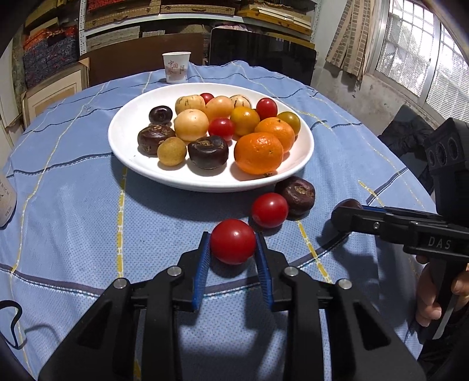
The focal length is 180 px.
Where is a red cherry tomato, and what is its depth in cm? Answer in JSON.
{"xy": [233, 240], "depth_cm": 10.3}
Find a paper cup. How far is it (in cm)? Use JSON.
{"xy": [176, 66], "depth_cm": 34.8}
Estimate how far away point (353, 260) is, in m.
0.132
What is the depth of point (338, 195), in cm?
18.4
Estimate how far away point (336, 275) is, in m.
0.124
